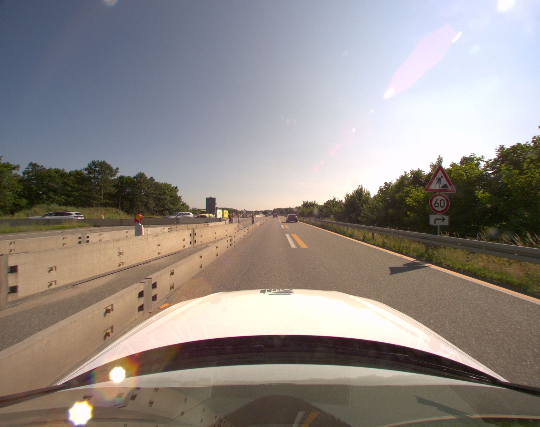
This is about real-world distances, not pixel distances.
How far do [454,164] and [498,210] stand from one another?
5415 millimetres

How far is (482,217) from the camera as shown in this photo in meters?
9.65

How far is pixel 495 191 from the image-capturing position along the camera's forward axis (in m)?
9.46

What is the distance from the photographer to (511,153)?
9.84 m

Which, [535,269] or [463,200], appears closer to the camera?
[535,269]

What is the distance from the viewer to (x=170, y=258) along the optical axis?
7189 millimetres

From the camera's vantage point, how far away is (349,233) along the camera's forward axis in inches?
514

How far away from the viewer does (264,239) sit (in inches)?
479

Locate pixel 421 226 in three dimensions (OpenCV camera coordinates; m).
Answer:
(8.87, 0.85, 12.15)

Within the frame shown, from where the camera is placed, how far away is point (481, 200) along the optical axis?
8.59m

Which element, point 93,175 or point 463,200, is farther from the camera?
point 93,175

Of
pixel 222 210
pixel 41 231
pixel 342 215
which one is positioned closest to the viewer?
pixel 41 231

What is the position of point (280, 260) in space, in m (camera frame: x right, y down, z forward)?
(0.22, 1.53, 6.48)

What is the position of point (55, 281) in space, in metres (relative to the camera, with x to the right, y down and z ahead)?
(-4.34, 1.36, 4.02)

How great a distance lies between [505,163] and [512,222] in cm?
425

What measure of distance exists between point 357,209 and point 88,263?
81.3ft

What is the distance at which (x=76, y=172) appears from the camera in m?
39.2

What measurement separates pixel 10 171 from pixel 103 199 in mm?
15095

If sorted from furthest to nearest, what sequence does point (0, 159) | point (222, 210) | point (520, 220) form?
1. point (222, 210)
2. point (0, 159)
3. point (520, 220)

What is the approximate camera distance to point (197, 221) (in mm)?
27992

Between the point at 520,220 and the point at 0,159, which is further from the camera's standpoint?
the point at 0,159

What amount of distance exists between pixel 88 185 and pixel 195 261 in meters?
53.4

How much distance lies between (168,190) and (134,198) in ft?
25.9
